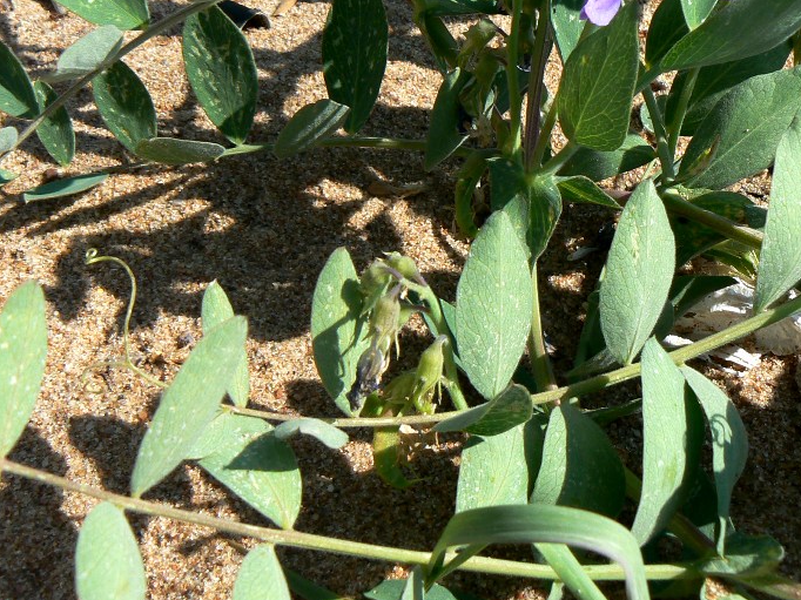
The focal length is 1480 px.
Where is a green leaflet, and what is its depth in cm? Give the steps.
Pixel: (495, 305)
Opposite edges: (486, 396), (502, 211)
Span in the image = √((502 - 486)² + (396 - 211)²) = 186 px
Physical span ≈ 3.8 cm
Depth = focal length · physical span / span in the image = 1480 · 3.8 / 186 = 30.2 cm
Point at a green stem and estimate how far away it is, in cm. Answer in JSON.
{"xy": [275, 534], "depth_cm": 28.9}
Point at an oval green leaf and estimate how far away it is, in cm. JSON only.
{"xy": [799, 206], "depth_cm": 30.5}
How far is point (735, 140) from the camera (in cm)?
34.8
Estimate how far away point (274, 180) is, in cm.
41.4
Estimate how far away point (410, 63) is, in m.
0.458
